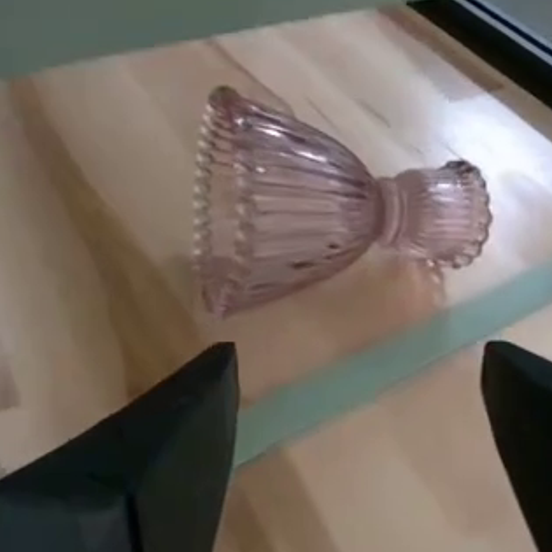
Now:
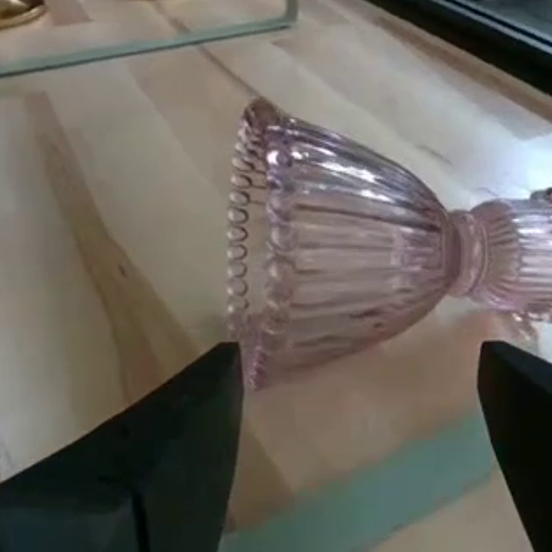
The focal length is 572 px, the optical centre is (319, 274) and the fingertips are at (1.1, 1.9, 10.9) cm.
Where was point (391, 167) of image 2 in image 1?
[333, 146]
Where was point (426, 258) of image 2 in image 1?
[356, 220]
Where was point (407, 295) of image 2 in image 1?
[340, 249]
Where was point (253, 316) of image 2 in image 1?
[216, 258]
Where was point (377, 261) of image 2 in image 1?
[318, 224]
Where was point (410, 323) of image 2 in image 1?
[344, 267]
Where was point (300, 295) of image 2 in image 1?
[258, 250]
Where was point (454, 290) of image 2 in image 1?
[379, 241]
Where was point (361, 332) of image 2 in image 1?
[305, 276]
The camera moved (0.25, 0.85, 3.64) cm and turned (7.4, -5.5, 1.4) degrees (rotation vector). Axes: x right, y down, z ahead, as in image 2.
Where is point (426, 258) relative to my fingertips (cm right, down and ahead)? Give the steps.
Match in image 1: (356, 220)
Lens distortion: small
With the camera's turn undone = (356, 220) rotated by (-7.4, 5.5, -1.4) degrees = (411, 292)
Shift in y = 292 - 258 = 34 px
Pixels from centre = 292 - 274 = 18 px
Depth = (focal length × move down - pixels from centre × move ahead) / shift = (572 × 0.85 - 18 × 3.64) / 34 = (486.2 - 65.52) / 34 = 420.68 / 34 = 12.4 cm
Right of the camera = (x - centre x) × depth / focal length = (426 - 319) × 12.4 / 572 = 2.3 cm
Down from the camera = (y - centre y) × depth / focal length = (258 - 274) × 12.4 / 572 = -0.3 cm
From the fingertips = (right, down, depth) - fingertips = (2.3, -0.3, 12.4) - (1.1, 1.9, 10.9) = (1.2, -2.2, 1.5) cm
Would the fingertips close on that exact spot? no
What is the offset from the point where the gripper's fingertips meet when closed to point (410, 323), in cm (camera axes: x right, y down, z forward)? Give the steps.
Match in image 1: (344, 267)
Lens distortion: small
With the camera's turn undone = (344, 267) rotated by (-7.4, 5.5, -1.4) degrees = (401, 340)
Shift in y = 340 - 323 = 17 px
Pixels from centre = 340 - 274 = 66 px
Depth = (focal length × move down - pixels from centre × move ahead) / shift = (572 × 0.85 - 66 × 3.64) / 17 = (486.2 - 240.24) / 17 = 245.96 / 17 = 14.5 cm
Right of the camera = (x - centre x) × depth / focal length = (410 - 319) × 14.5 / 572 = 2.3 cm
Down from the camera = (y - centre y) × depth / focal length = (323 - 274) × 14.5 / 572 = 1.2 cm
From the fingertips = (right, down, depth) - fingertips = (2.3, 1.2, 14.5) - (1.1, 1.9, 10.9) = (1.2, -0.7, 3.6) cm
Would the fingertips close on that exact spot? no
